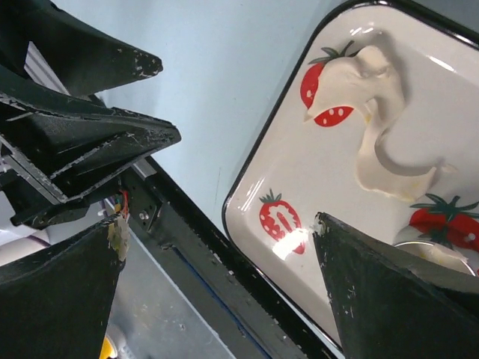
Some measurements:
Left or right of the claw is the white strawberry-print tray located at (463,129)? Right.
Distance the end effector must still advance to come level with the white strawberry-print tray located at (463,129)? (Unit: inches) Around 2.9 inches.
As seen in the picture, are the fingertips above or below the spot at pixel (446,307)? Above.
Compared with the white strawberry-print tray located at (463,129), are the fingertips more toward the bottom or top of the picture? Bottom.
